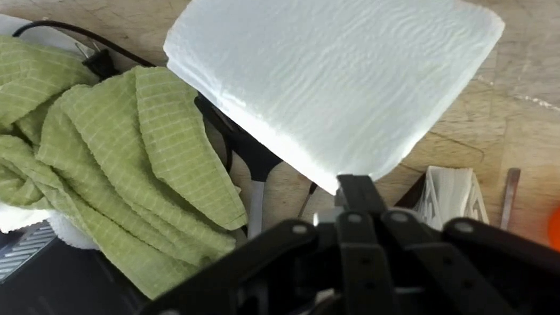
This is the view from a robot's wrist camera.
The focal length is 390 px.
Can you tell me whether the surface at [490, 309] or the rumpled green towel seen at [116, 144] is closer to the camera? the surface at [490, 309]
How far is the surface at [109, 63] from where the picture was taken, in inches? about 15.5 in
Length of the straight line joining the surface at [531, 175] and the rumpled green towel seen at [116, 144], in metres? about 0.382 m
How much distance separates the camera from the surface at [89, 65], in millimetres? about 387 mm
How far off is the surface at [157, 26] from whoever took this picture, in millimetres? about 371 mm
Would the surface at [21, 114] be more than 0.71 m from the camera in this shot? no
